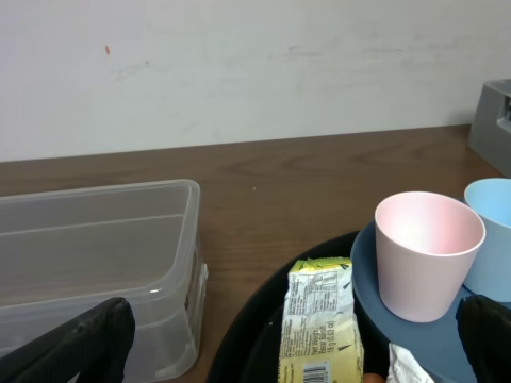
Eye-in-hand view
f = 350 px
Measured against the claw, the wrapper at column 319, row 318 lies right.
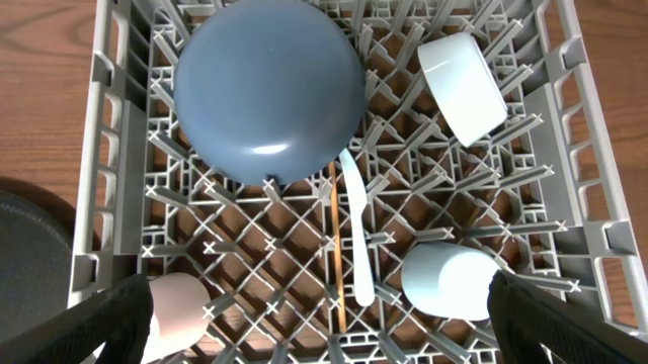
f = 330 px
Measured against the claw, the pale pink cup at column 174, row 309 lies left.
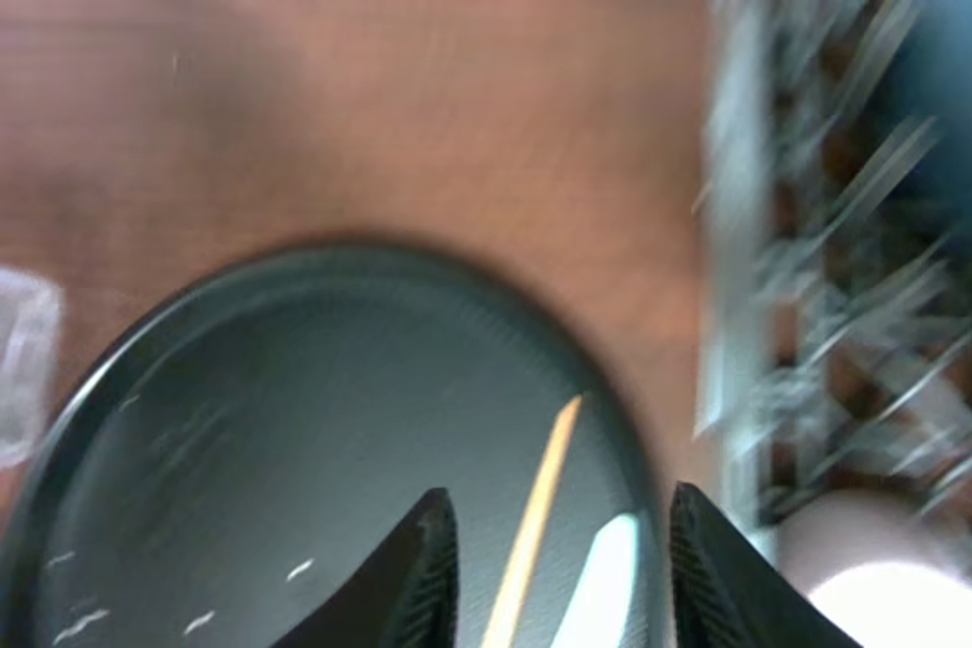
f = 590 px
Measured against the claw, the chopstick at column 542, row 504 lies left.
